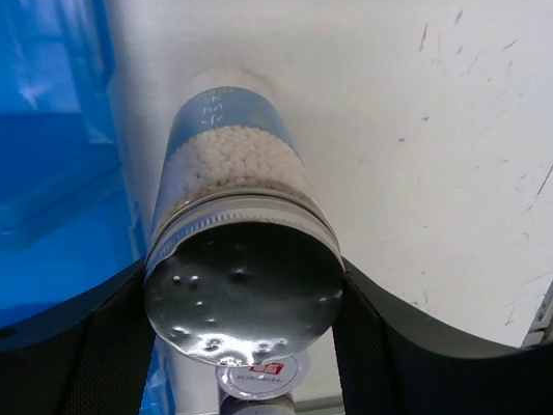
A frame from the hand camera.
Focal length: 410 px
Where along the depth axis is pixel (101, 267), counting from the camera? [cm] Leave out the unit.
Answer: 30.5
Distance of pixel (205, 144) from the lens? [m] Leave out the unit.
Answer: 0.149
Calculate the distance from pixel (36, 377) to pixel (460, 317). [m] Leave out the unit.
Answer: 0.430
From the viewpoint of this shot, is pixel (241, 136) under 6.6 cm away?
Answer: no
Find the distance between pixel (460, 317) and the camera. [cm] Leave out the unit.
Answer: 41.8
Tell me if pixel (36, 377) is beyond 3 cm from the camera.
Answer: yes
